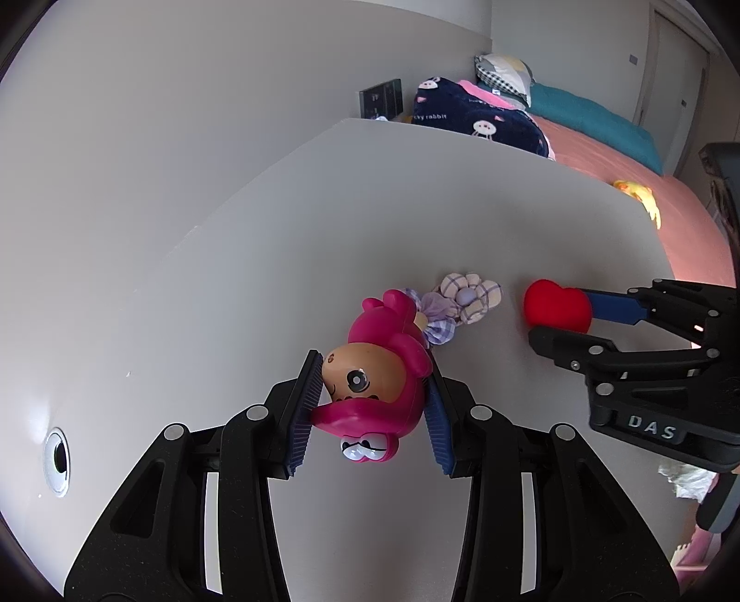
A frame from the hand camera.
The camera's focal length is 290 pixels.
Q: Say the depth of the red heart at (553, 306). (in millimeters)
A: Estimated at 138 mm.
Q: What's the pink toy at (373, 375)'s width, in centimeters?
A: Probably around 3.5 cm.
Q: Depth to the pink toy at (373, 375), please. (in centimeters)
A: I'd estimate 8.9 cm.
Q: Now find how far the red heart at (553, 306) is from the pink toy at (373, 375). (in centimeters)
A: ~11.5 cm
